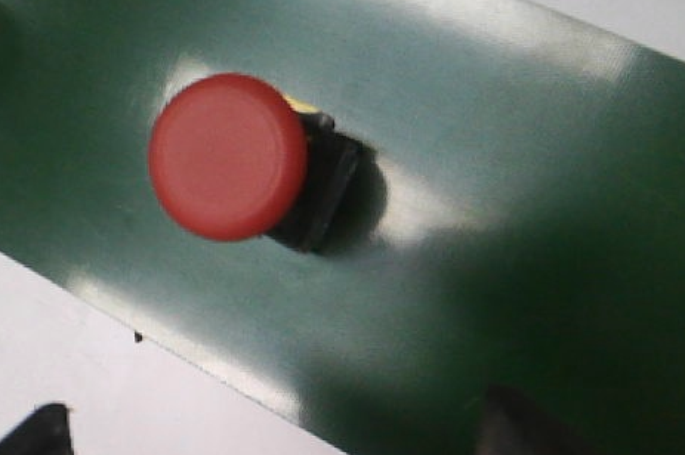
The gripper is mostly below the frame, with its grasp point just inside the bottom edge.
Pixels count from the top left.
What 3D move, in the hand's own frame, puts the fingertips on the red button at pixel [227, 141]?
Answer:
left by 12 millimeters / up by 36 millimeters / forward by 70 millimeters
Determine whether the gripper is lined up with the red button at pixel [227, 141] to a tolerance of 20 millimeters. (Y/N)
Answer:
N
